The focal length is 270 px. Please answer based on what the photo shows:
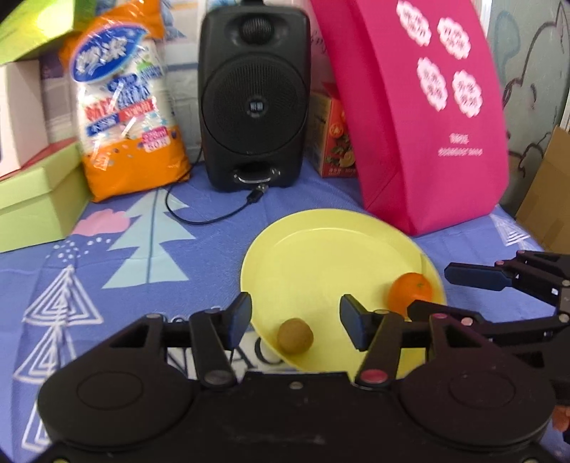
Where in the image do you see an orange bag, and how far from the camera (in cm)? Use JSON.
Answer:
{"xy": [125, 107], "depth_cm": 24.9}

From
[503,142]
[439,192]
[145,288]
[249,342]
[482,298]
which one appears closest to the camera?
[249,342]

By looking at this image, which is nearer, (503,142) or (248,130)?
(248,130)

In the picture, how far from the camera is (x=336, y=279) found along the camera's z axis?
0.242 metres

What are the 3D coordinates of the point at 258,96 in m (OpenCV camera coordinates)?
(-0.040, -0.151, 0.260)

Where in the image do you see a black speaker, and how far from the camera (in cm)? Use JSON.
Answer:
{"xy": [253, 95], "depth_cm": 25.9}

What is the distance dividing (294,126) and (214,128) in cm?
9.3

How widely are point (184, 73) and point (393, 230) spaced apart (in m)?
0.361

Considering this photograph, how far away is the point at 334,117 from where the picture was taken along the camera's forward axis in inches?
12.48

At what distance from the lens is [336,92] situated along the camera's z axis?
12.32 inches

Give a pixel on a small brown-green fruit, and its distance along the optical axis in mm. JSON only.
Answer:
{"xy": [294, 336], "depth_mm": 174}

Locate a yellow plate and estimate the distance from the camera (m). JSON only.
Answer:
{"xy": [331, 249], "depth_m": 0.267}

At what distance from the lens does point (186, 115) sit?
1.168ft

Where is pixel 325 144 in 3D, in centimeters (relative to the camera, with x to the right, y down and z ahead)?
(4.2, -12.1, 34.1)

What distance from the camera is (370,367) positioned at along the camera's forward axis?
6.3 cm

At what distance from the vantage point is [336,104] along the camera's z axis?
1.006 feet

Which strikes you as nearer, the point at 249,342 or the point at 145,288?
the point at 249,342

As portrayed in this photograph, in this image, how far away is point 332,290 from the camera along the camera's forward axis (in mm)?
232

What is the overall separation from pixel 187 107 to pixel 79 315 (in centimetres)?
32.3

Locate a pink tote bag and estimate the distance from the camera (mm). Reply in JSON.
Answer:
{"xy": [420, 107], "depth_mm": 255}

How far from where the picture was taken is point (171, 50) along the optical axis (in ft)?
0.925

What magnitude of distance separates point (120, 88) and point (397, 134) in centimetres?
32.3
